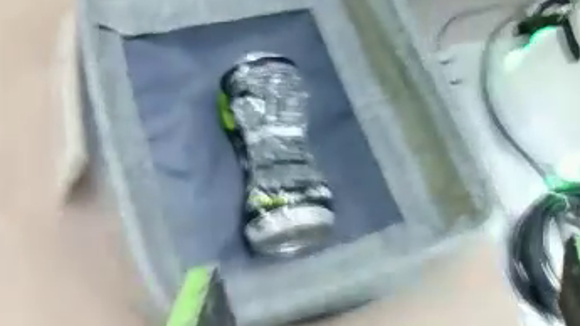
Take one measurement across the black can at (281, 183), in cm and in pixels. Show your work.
Actual size ≈ 13.8 cm
Endpoints: (257, 54), (295, 254)
Apparent size = √((295 − 257)² + (254 − 54)²) = 204 px
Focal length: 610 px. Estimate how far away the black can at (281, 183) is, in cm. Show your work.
Depth = focal length × actual size ÷ apparent size = 610 × 13.8 ÷ 204 = 41.3 cm
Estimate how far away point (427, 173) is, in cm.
44.5
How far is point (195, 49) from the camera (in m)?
0.461
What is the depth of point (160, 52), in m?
0.449
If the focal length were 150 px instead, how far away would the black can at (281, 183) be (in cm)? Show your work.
Depth = focal length × actual size ÷ apparent size = 150 × 13.8 ÷ 204 = 10.1 cm
